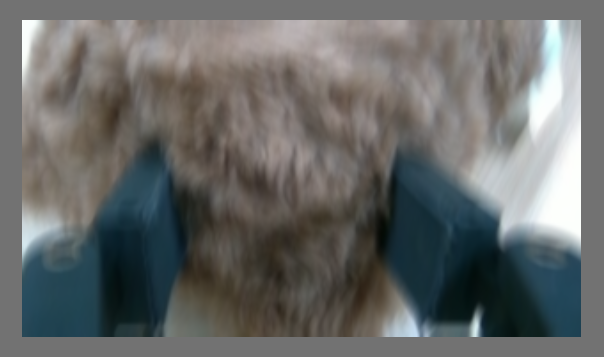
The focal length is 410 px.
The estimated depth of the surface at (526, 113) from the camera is 0.249 metres.
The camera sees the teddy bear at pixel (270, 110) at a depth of 0.090 metres.
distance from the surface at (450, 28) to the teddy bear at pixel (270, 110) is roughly 0.049 metres
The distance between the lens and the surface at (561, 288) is 0.066 metres.
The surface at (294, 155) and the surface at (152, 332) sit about 0.047 metres from each other.
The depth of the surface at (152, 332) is 0.079 metres.
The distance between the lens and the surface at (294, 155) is 0.091 metres.
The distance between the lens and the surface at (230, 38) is 0.091 metres.
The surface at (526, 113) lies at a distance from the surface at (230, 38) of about 0.212 metres.
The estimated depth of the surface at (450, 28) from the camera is 0.105 metres.
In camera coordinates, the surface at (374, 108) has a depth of 0.095 metres.
